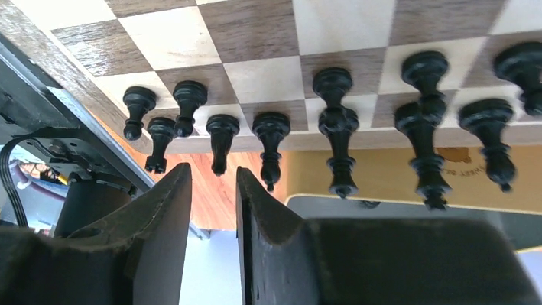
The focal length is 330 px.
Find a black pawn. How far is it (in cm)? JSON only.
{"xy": [484, 115], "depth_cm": 13.6}
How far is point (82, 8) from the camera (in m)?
0.115
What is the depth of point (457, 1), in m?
0.098
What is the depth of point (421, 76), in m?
0.118
